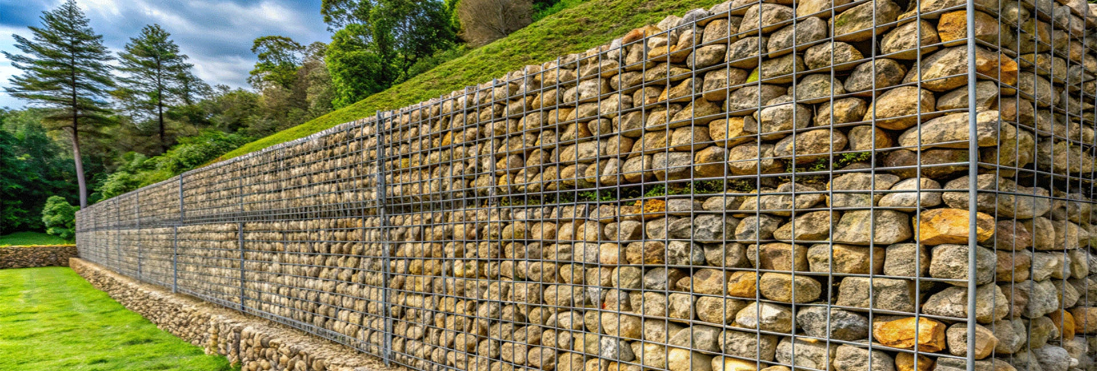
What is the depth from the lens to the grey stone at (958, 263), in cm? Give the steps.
Edges: (930, 263), (995, 268)
Physical span parallel to the image plane: about 23.7 cm
Span in pixels = sqrt((995 - 930)^2 + (268 - 263)^2) = 65 px
Focal length: about 520 px
Distance = focal length * physical span / span in pixels = 520 * 23.7 / 65 = 189.6 cm
